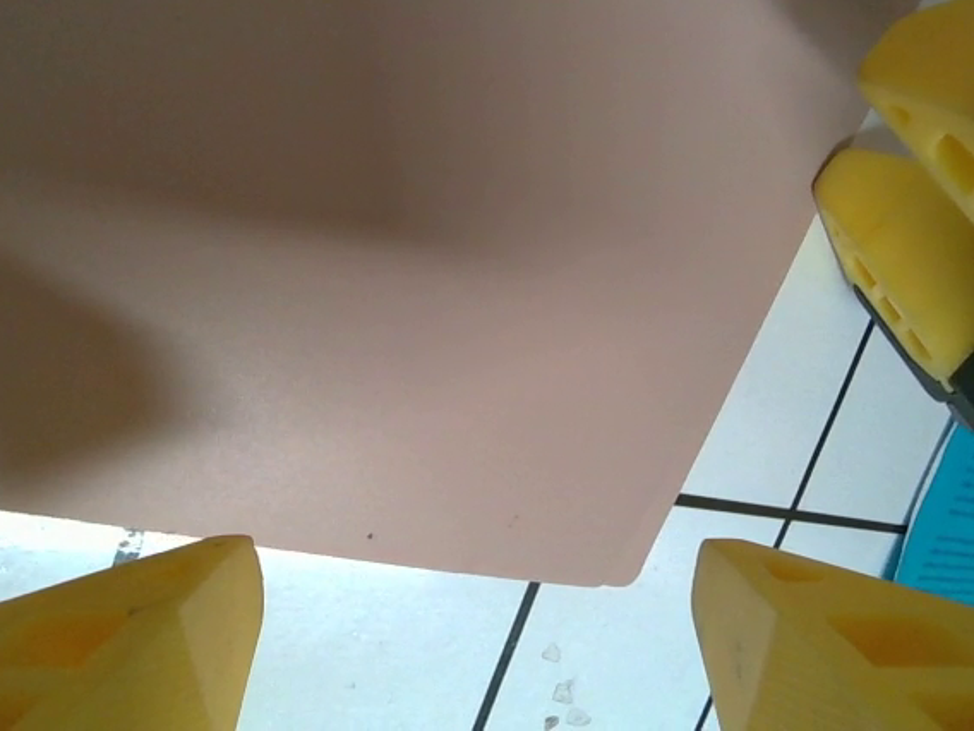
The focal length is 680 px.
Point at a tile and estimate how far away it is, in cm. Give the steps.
Position in the image: (779, 422)
Opposite edges: (736, 498), (841, 280)
Span in pixels = √((841 − 736)² + (498 − 280)²) = 242 px
True span ≈ 7.3 cm
Depth = focal length × true span / span in pixels = 680 × 7.3 / 242 = 20.5 cm
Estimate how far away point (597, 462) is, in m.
0.174
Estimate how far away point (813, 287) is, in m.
0.198
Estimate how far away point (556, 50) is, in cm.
13.6
